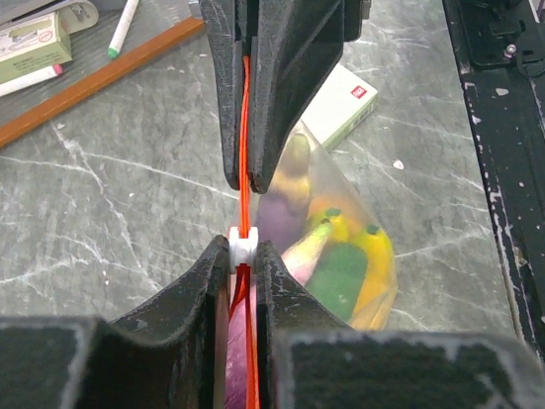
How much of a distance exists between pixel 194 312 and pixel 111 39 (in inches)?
20.84

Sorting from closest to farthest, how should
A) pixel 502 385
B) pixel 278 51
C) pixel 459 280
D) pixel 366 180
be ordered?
pixel 502 385
pixel 278 51
pixel 459 280
pixel 366 180

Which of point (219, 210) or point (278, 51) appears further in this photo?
point (219, 210)

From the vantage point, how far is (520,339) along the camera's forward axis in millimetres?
344

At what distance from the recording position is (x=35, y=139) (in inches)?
19.53

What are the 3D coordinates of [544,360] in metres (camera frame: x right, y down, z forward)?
(0.212, 0.122, 0.335)

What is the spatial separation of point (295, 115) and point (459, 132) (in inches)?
12.34

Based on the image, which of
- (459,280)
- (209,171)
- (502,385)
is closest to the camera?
(502,385)

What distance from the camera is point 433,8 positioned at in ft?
1.571

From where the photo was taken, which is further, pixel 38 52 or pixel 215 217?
pixel 38 52

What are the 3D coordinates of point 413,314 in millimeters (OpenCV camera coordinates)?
(119, 92, 363)

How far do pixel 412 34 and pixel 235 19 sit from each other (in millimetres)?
397

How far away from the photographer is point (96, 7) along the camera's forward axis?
1.722ft

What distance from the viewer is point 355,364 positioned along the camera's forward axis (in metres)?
0.033

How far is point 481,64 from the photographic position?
1.421 ft

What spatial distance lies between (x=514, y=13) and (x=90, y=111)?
483mm

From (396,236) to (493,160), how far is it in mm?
118

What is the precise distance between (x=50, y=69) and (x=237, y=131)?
456mm

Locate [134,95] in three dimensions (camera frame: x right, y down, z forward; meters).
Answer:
(-0.164, -0.128, 0.498)

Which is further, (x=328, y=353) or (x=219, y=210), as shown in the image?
(x=219, y=210)

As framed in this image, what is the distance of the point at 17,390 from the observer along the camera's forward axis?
0.103ft

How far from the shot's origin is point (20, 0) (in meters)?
0.598

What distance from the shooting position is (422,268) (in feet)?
1.234
